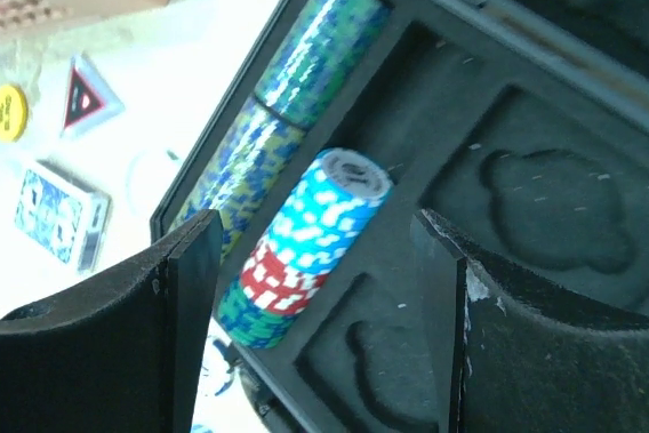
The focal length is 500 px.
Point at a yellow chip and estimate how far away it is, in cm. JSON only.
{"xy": [7, 104], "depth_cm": 45.0}
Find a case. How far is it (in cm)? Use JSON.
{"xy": [566, 101], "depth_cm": 19.5}
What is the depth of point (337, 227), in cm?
22.7
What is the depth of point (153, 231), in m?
0.300
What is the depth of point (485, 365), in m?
0.085
